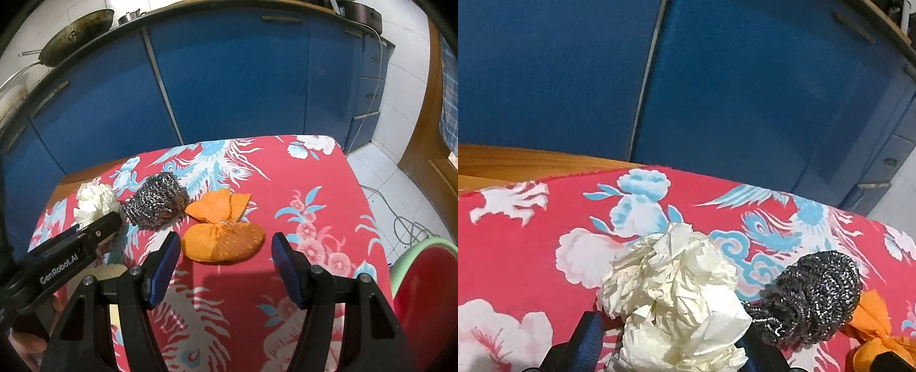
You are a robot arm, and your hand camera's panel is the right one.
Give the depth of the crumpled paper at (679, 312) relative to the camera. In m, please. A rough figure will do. 0.09 meters
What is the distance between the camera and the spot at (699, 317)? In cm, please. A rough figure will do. 8 centimeters
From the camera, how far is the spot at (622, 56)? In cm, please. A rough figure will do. 34 centimeters
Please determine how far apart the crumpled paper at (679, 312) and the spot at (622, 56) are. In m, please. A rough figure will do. 0.34 meters
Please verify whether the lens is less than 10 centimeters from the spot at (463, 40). No
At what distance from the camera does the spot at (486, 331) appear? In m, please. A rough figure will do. 0.10 meters
